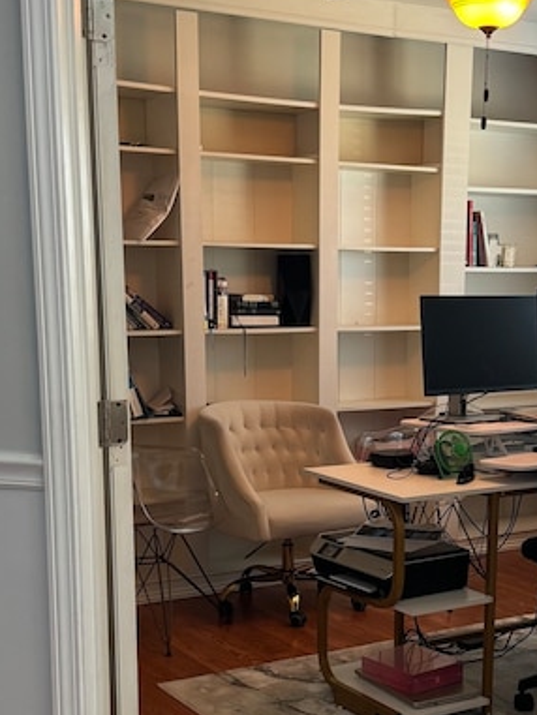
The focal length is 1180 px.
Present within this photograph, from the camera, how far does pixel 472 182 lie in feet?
20.4

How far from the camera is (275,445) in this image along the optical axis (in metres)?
5.22

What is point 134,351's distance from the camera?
5.33 meters

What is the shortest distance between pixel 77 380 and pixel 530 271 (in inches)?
166

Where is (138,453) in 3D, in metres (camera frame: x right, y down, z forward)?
(-0.55, 0.41, 5.04)

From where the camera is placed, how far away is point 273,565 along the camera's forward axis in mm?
5468

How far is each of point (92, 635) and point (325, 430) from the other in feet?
9.83

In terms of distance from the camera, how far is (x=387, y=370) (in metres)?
5.96

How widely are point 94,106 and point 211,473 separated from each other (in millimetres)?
2743

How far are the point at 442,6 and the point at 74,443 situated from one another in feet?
13.1

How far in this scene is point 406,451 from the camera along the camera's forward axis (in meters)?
4.04

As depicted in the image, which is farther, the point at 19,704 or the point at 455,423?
the point at 455,423

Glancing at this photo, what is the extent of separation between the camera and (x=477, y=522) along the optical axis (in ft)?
20.2

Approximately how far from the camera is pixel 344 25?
546 cm

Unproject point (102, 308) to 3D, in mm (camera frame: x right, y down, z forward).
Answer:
(-325, -91, 2413)

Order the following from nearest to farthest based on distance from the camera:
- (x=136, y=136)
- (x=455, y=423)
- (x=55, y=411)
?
(x=55, y=411)
(x=455, y=423)
(x=136, y=136)

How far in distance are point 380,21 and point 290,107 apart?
0.59 metres

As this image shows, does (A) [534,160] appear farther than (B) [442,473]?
Yes

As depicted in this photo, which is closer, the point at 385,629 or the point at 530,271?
the point at 385,629

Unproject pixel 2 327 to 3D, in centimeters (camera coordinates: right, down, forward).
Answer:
(-50, -5, 234)

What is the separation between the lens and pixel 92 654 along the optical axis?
2.35 meters

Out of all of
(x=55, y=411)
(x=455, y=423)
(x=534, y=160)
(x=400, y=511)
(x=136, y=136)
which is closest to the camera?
(x=55, y=411)

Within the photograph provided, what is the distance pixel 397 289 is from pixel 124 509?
3.66 metres
